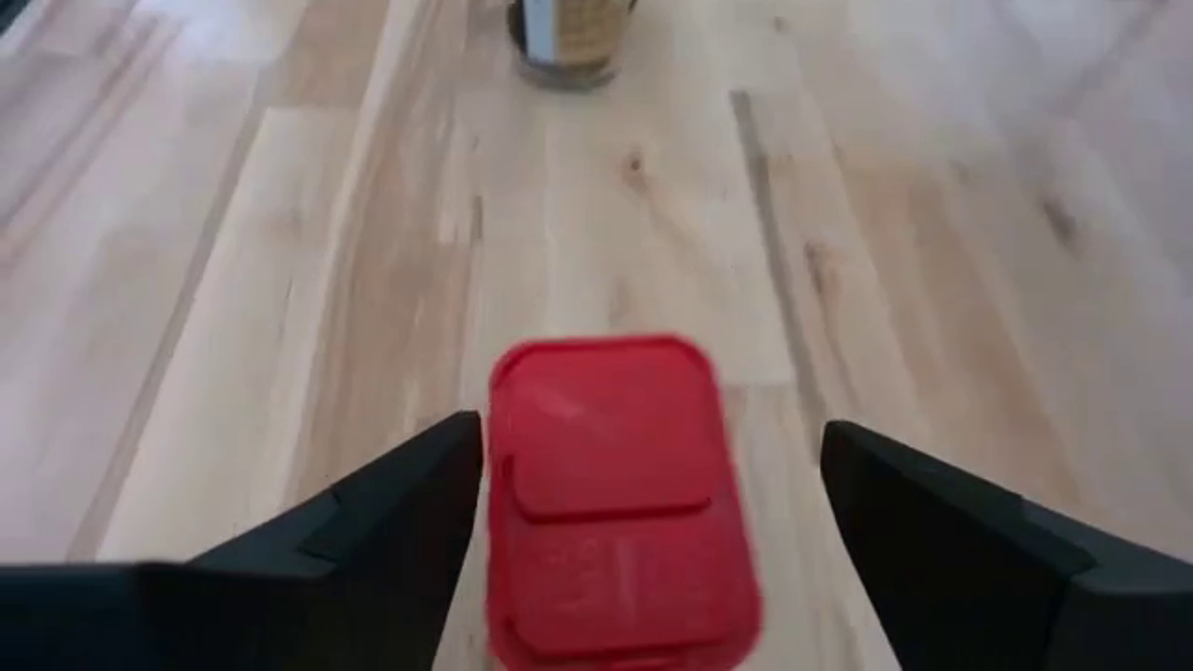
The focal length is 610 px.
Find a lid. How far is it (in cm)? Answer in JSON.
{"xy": [623, 584], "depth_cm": 10.3}
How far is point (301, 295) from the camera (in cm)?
22.9
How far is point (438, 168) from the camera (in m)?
0.27
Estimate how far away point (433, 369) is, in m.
0.21
